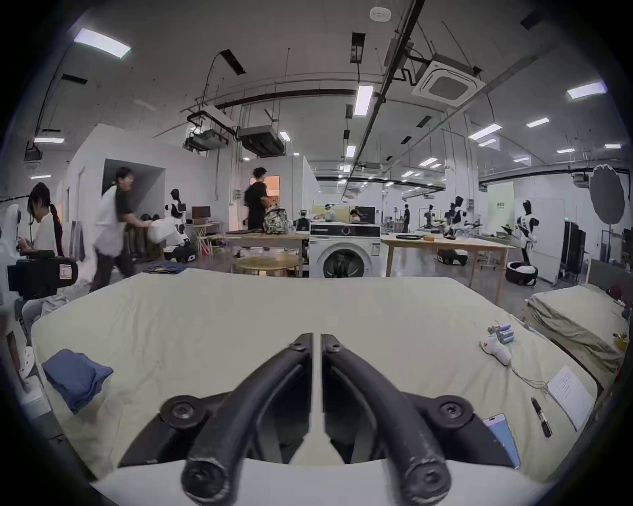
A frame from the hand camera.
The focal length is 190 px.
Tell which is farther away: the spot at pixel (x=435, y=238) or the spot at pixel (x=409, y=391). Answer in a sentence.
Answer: The spot at pixel (x=435, y=238) lies farther out.
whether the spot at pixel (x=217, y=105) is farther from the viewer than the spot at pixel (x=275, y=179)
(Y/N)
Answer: N
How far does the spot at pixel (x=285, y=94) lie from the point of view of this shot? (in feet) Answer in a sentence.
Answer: It's 10.1 feet away.
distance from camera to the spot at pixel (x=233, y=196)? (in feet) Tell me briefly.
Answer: Roughly 19.4 feet from the viewpoint.
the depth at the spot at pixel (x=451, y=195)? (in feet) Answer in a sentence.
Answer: I'd estimate 17.2 feet.
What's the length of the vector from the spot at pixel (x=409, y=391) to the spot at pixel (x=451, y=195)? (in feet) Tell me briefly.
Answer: Close to 23.3 feet.
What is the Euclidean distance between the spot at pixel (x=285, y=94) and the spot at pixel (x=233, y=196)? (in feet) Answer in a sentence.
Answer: It comes to 12.8 feet.
